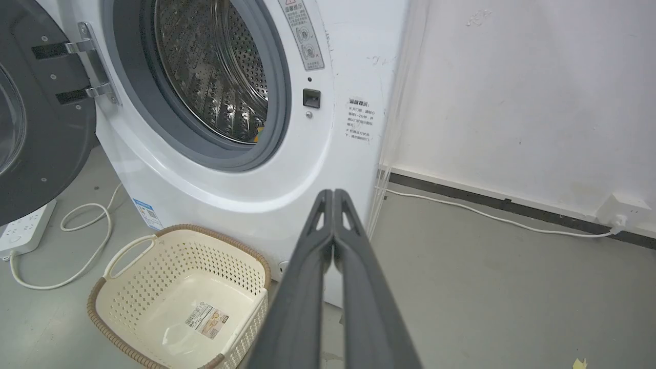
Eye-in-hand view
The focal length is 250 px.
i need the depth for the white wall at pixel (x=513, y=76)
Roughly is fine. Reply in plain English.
Estimated at 62cm.
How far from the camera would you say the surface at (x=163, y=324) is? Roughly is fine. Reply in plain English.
Around 55cm.
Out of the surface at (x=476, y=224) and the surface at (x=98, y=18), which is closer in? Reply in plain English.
The surface at (x=98, y=18) is the nearer one.
